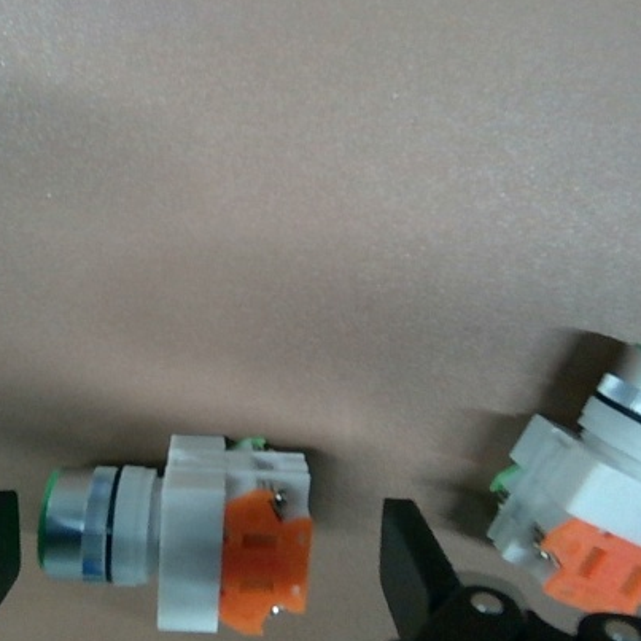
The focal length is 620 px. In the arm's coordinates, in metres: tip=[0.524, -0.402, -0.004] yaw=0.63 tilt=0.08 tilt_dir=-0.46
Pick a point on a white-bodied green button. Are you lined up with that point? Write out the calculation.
White-bodied green button: at (180, 533)
Going straight down, the gripper lands at: (201, 534)
Offset right in the picture ~ -0.003 m
Offset up in the picture ~ 0.017 m
Picture right, in the arm's axes = (cos(yaw), sin(yaw)) = (cos(0.63), sin(0.63)) = (0.808, 0.589)
Picture up, in the arm's axes = (-sin(yaw), cos(yaw)) = (-0.589, 0.808)
Move = offset right * picture right + offset up * picture up = -0.003 * (0.808, 0.589) + 0.017 * (-0.589, 0.808) = (-0.012, 0.012) m
New position = tip + move = (0.524, -0.402) + (-0.012, 0.012) = (0.512, -0.390) m
Distance to move = sqrt((-0.012)**2 + 0.012**2) = 0.017 m
Lined up (within 0.02 m)? 0.017 < 0.02, so yes
